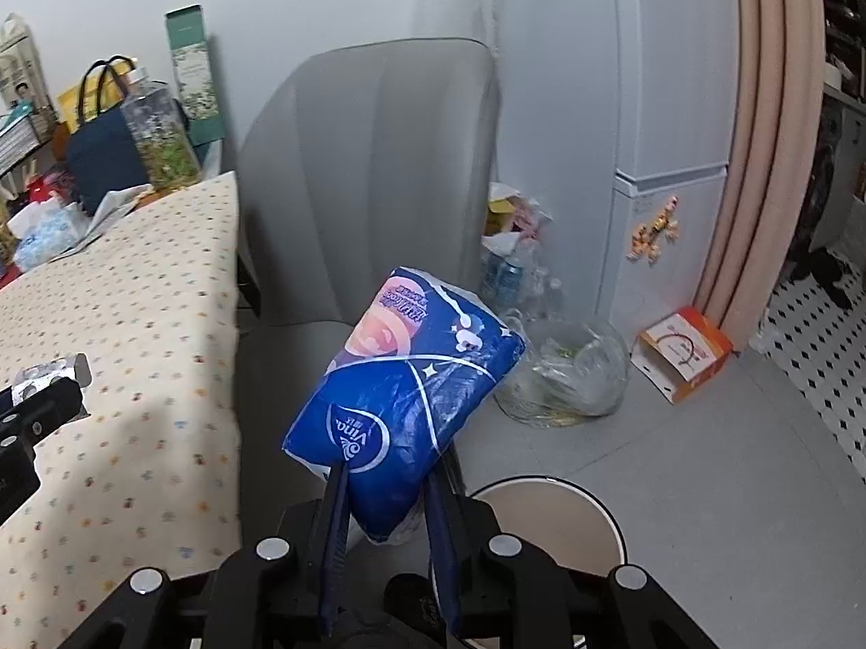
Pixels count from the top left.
Length of the straight line joining the round bin @ 548,513 and the cardboard box @ 682,349? (in cm) Leave out the unit. -> 76.6
wondering how long the blue wrapper @ 426,352 is
(in cm) Leave out the unit. -> 6.1
camera to the cardboard box @ 682,349 distance pls
(in cm) Leave out the unit. -> 95.6
